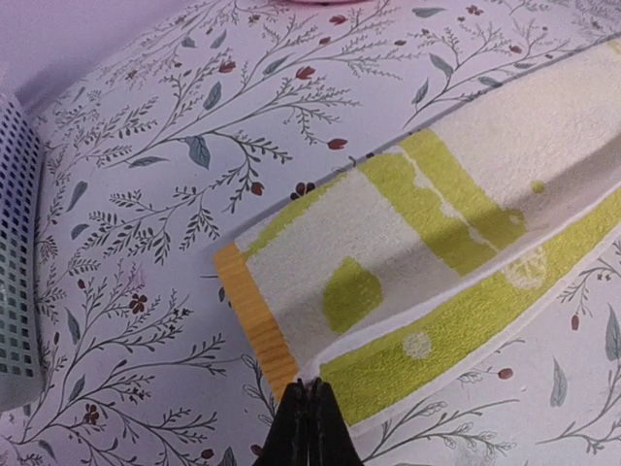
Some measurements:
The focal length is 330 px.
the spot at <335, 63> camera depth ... 23.0cm
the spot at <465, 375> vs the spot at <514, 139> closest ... The spot at <465, 375>
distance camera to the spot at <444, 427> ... 13.1cm
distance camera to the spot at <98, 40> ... 31.9cm
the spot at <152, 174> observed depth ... 22.8cm
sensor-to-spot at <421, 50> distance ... 21.9cm
